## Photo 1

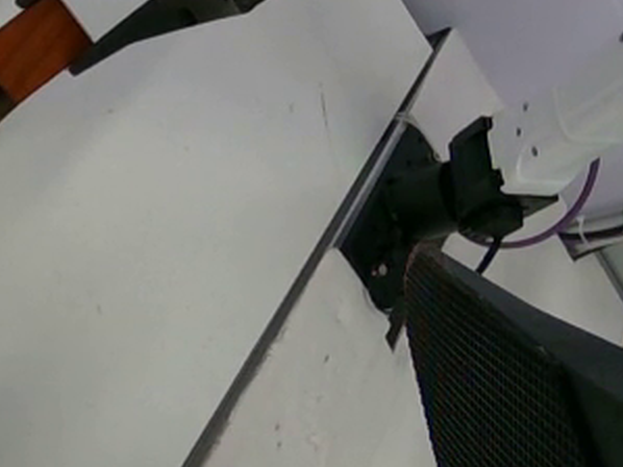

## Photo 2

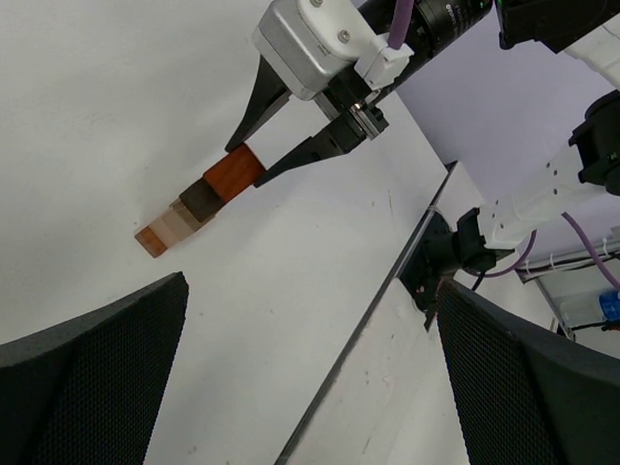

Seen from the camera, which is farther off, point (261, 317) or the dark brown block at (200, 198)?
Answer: point (261, 317)
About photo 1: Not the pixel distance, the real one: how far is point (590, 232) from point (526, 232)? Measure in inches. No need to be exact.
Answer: 5 inches
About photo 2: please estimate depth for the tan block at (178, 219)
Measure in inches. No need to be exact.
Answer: 15 inches
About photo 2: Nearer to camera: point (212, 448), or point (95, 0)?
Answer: point (212, 448)
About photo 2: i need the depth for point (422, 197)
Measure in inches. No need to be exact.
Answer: 31 inches
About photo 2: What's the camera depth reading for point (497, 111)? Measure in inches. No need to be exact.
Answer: 33 inches
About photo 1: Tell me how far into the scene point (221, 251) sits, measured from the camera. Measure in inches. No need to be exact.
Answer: 23 inches
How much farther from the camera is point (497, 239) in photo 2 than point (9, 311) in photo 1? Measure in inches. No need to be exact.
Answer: 6 inches
